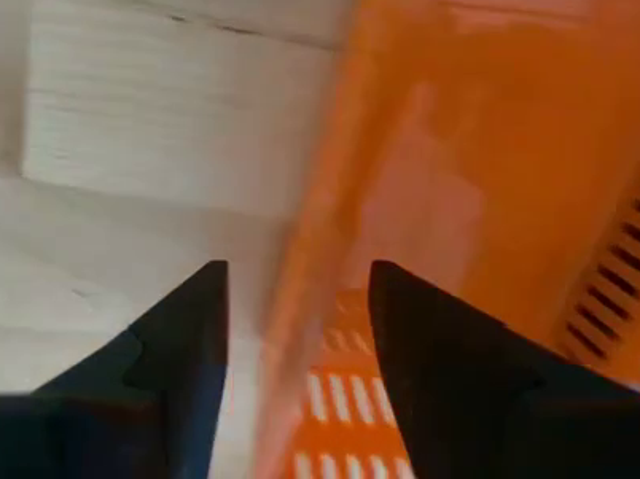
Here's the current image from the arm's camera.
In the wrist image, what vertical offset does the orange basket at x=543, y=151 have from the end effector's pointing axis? Up by 1.7 centimetres.
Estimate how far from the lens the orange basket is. Around 14.0 centimetres.
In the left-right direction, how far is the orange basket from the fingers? Right by 6.7 centimetres.
